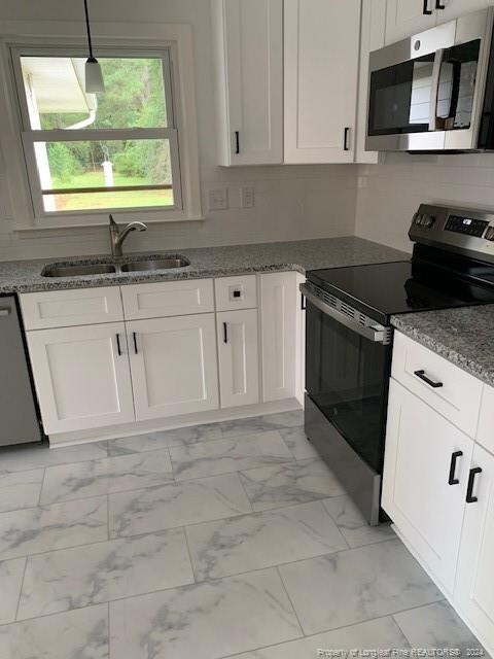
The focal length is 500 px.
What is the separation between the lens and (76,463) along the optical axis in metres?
2.46

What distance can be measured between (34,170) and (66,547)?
76.8 inches

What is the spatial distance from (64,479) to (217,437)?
78 cm

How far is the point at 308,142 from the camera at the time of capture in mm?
2635

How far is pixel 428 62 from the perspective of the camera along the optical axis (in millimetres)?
1791

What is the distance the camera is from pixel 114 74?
2.71 meters

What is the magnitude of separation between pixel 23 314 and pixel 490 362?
197 centimetres

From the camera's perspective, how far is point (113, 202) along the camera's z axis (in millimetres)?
2883

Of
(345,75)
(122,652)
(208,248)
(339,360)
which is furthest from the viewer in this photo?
(208,248)

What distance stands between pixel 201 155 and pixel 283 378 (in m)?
1.38

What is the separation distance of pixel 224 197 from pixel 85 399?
1.42 metres

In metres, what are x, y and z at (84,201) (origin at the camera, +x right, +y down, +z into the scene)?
(-0.93, -0.74, 2.85)

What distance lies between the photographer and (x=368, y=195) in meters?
3.04

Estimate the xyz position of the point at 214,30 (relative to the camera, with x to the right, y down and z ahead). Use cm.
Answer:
(-17, -158, 262)

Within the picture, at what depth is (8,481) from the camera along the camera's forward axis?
2.33 metres

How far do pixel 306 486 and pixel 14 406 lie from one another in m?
1.46

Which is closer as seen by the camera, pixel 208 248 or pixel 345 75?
pixel 345 75

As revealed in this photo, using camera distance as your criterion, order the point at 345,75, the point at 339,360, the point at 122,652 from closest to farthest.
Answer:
the point at 122,652 → the point at 339,360 → the point at 345,75

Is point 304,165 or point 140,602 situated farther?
point 304,165

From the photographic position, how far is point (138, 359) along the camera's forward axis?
99.3 inches

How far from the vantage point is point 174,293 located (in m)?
2.47

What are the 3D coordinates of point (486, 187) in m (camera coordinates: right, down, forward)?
(1.01, -0.59, 2.08)

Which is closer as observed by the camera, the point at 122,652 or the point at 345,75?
the point at 122,652
